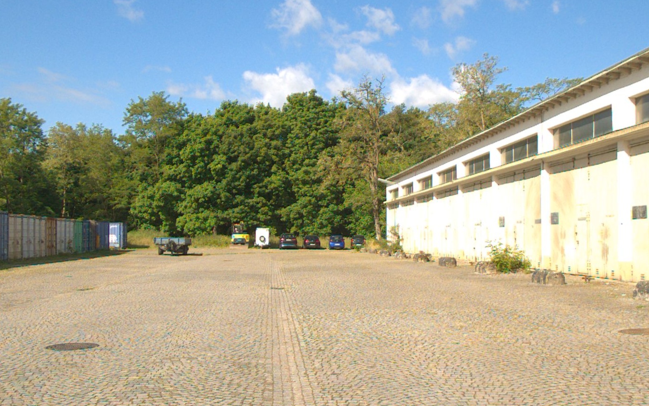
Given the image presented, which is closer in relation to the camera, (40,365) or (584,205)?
(40,365)

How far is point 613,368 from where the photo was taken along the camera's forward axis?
27.0 feet

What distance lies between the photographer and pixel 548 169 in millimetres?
27164

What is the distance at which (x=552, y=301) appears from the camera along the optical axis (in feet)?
52.6

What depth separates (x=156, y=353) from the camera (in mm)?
10016

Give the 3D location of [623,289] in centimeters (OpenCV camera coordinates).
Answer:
(711, 198, 1825)

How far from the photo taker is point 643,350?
30.3 feet

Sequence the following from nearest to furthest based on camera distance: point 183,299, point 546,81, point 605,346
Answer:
point 605,346 → point 183,299 → point 546,81

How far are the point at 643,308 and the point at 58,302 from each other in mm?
13842

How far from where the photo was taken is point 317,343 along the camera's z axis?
11.0 meters

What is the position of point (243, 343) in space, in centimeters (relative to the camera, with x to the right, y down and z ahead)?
(-119, 197, 1102)

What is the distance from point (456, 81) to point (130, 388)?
64.5 m

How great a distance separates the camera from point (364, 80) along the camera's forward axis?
65169 mm

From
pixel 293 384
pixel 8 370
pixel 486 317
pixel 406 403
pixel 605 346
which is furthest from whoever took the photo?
pixel 486 317

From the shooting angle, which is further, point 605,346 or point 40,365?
point 605,346

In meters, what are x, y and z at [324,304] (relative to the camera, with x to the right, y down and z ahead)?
(0.01, 2.24, 17.41)

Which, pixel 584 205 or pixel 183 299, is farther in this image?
pixel 584 205

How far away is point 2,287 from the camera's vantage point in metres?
24.7

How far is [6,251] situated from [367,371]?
1410 inches

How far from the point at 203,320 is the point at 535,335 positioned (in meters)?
6.19

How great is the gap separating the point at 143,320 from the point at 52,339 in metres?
2.85

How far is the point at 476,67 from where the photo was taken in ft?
228

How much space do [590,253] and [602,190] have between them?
2032 mm
